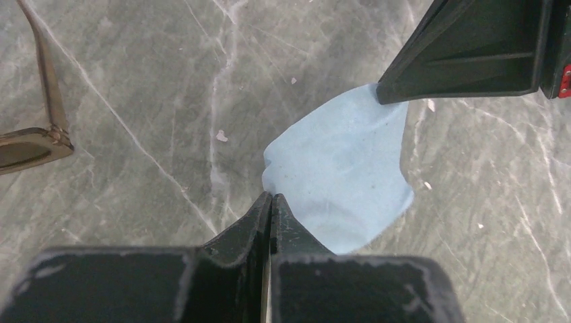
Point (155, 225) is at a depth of 215mm.
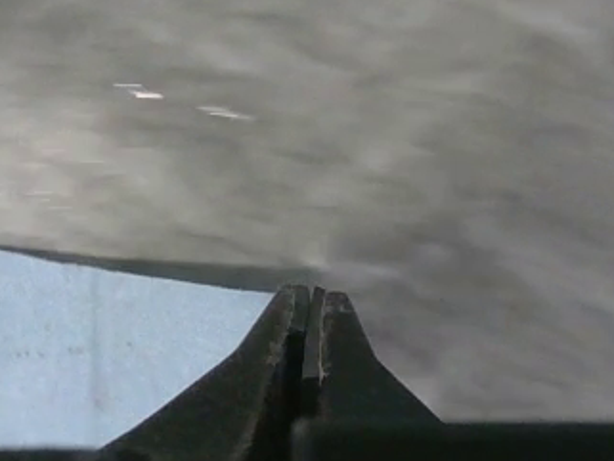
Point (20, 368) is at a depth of 175mm.
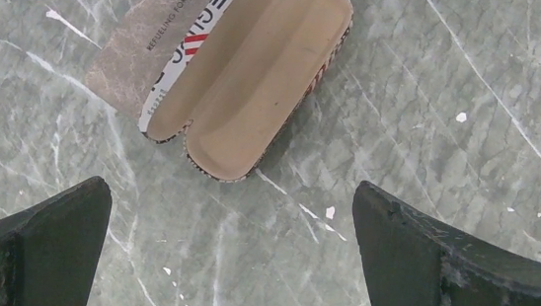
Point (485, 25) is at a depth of 305mm.
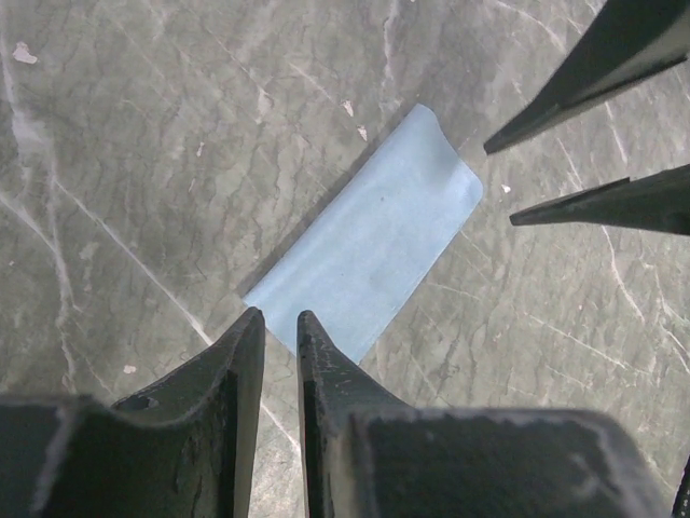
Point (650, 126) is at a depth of 330mm.
